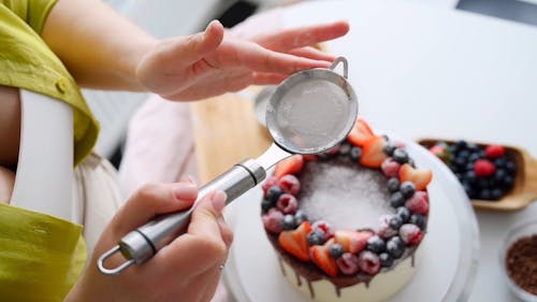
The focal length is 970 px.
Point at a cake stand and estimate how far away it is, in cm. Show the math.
Location: (427, 279)
Edge pixels: (228, 260), (477, 234)
Size in pixels = √((477 − 228)² + (260 − 234)²) = 250 px
Real size ≈ 27.0 cm
Distance = focal length × real size ÷ size in pixels = 970 × 27.0 ÷ 250 = 104.8 cm
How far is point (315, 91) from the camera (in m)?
0.910
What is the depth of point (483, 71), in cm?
118.8
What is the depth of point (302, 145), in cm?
88.7
